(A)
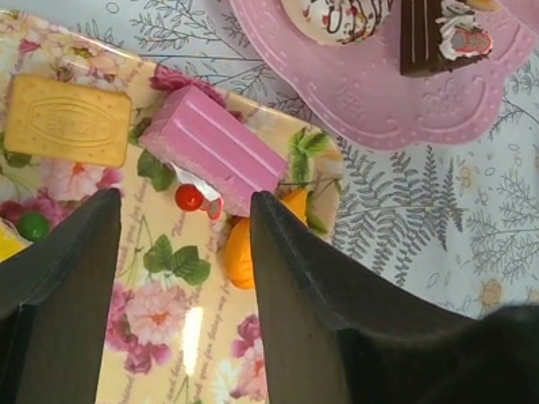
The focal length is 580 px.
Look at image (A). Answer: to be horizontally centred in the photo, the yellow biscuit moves right.
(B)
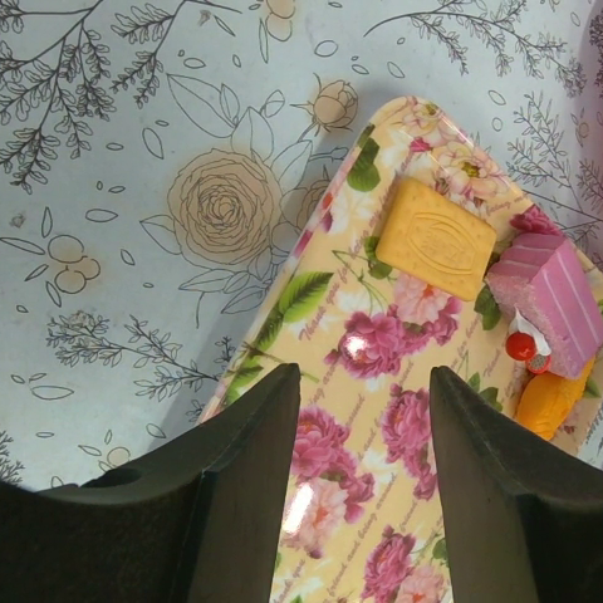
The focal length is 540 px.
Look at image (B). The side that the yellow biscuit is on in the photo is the right.
